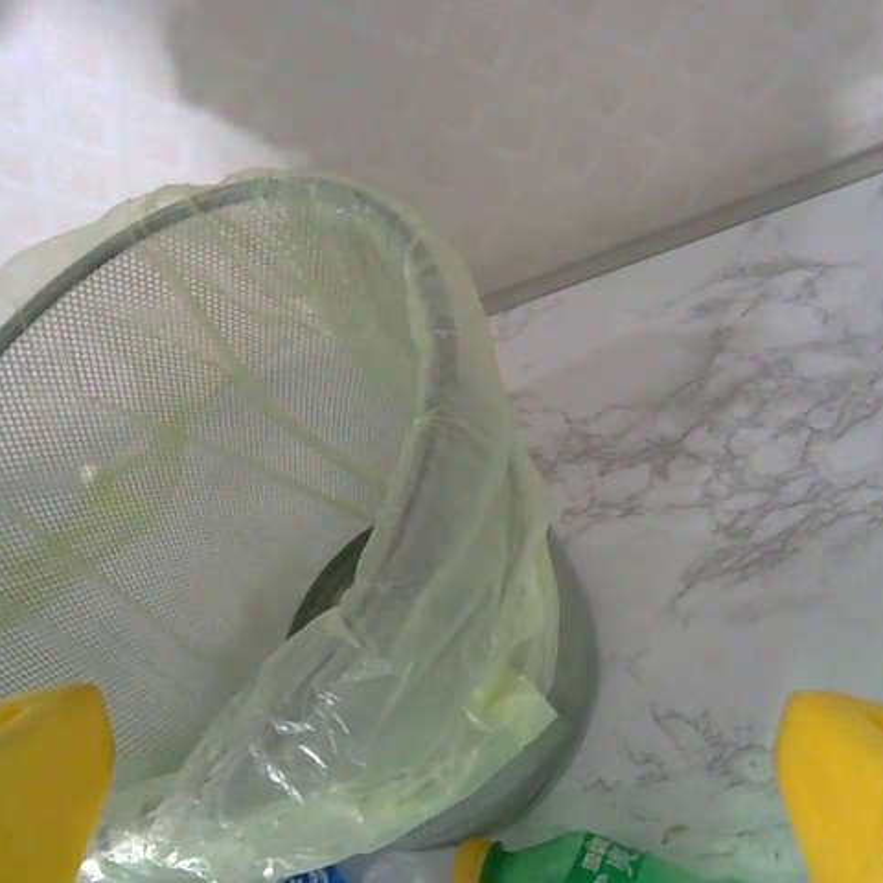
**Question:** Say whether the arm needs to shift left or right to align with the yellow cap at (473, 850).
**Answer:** Right

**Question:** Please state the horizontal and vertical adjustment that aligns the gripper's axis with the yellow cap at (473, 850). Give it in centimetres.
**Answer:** 1.5 centimetres right, 26.5 centimetres down

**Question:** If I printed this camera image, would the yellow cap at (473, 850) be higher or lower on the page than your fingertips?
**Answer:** Lower

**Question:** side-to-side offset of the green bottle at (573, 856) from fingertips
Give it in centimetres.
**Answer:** 6.1 centimetres right

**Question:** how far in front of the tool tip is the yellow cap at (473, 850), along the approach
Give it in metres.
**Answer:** 0.176 metres

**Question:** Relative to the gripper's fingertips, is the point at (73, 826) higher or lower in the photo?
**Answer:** Lower

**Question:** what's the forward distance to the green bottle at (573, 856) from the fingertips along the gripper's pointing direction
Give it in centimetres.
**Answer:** 16.1 centimetres

